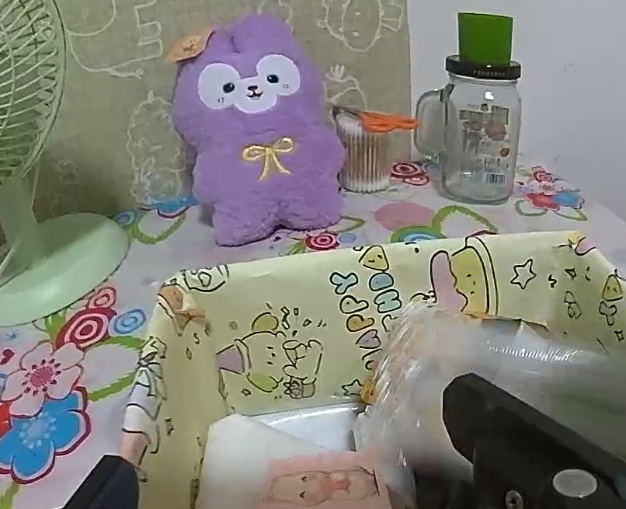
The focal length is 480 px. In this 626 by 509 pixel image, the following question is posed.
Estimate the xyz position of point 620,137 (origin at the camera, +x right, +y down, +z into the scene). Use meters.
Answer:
(0.459, -0.195, 0.604)

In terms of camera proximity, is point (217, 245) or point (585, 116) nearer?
point (217, 245)

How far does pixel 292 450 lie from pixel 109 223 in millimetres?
354

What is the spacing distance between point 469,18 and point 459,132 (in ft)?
0.36

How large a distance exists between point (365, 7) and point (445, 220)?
248 millimetres

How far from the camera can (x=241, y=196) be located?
39.2cm

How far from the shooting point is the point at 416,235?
39.9cm

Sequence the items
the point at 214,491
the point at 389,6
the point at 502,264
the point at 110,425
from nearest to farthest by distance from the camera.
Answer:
1. the point at 214,491
2. the point at 502,264
3. the point at 110,425
4. the point at 389,6

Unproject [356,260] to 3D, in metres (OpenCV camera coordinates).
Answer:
(0.018, 0.002, 0.196)

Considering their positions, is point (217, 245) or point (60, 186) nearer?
point (217, 245)

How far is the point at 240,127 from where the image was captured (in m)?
0.39

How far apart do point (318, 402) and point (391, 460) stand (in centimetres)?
8.6

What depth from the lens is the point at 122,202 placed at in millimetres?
511

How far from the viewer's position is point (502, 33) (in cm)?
37.3

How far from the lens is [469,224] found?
1.360ft

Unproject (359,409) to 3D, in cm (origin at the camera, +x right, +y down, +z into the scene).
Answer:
(2.3, 7.7, 22.8)

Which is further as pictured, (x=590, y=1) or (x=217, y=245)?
(x=590, y=1)

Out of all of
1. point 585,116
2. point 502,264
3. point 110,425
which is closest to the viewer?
point 502,264

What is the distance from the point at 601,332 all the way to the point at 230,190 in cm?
30.1

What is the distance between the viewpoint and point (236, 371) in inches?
8.32

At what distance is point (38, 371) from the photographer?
0.29 m

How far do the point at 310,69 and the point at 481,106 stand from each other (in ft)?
0.52

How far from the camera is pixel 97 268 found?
1.271ft
